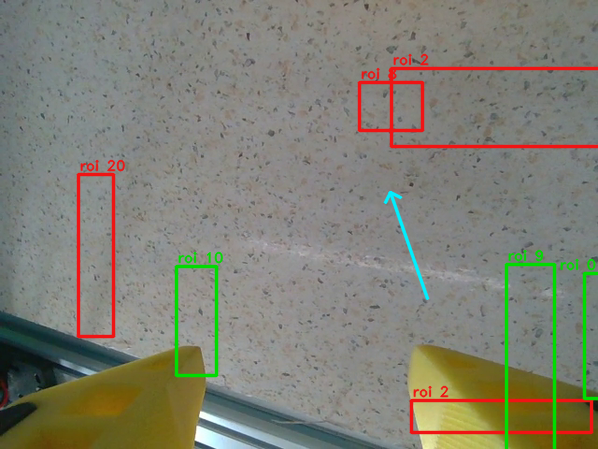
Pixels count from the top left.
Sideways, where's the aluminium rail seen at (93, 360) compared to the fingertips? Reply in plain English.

For the fingers to line up with the aluminium rail seen at (93, 360), the hand should shift 192 millimeters left.

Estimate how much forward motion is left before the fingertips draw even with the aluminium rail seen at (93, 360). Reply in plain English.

Along the tool axis, the aluminium rail seen at (93, 360) sits beyond the tool tip by 176 millimeters.

